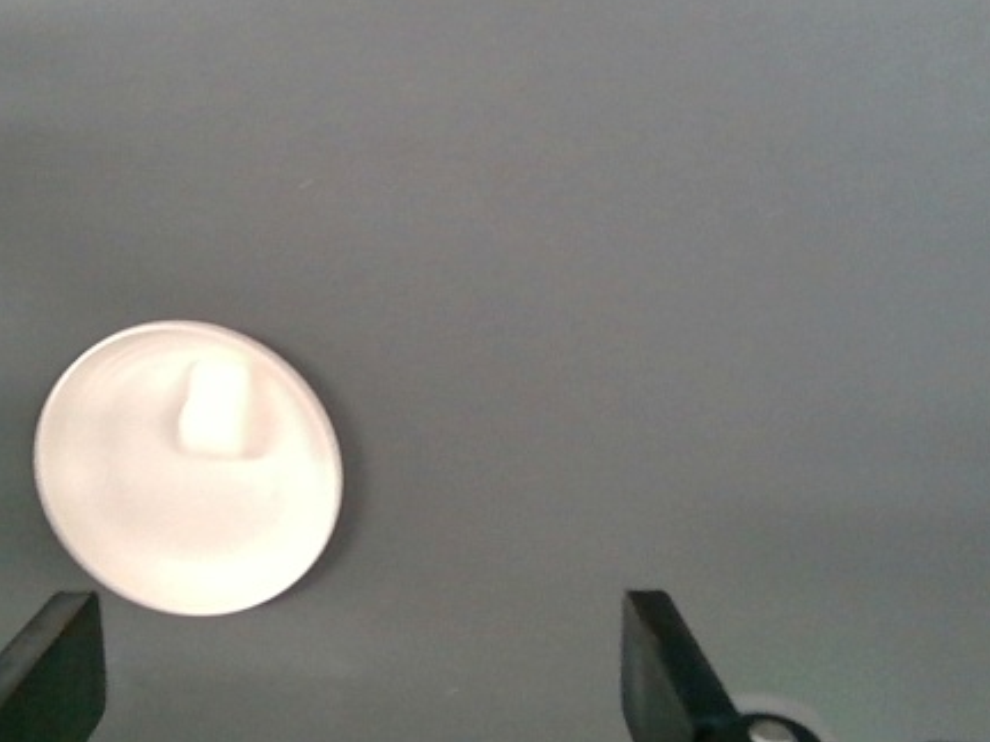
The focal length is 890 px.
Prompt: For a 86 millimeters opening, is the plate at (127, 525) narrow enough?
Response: no

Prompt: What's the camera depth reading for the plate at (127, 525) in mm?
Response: 595

